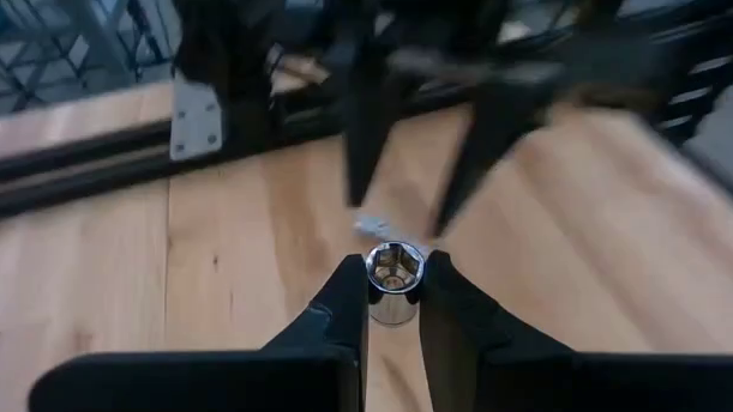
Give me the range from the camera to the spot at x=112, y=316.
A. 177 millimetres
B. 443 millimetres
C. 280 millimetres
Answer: C
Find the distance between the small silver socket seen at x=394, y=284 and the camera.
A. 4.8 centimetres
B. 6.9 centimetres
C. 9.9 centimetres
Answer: C
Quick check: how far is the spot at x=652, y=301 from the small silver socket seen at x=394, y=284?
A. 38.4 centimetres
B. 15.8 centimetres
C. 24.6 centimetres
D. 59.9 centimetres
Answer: C
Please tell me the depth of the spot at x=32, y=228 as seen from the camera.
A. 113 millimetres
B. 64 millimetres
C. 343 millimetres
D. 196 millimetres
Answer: C
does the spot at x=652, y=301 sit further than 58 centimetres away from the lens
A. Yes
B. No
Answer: B
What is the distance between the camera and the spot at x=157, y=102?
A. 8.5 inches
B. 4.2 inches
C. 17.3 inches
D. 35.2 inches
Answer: C
